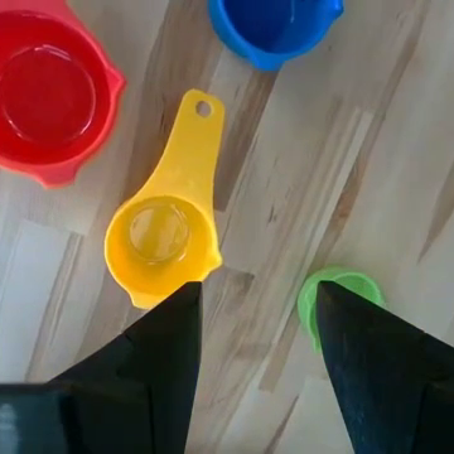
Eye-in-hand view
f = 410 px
Query: Please report the distance between the fingertips and the blue cup located at (270, 30). (Unit: m) Just the number.
Result: 0.235
Query: Estimate the distance from the fingertips to the red cup located at (32, 82). (Unit: m) Just the number.
Result: 0.213
Query: For alignment with the yellow cup located at (162, 241), what lateral step should the arm take? (Unit: m) Just the number. Use signs: + is right.
Result: -0.058
Query: How much does the wrist need to advance for the fingertips to be even with the yellow cup located at (162, 241)? (Unit: m) Just the number.
Result: 0.181
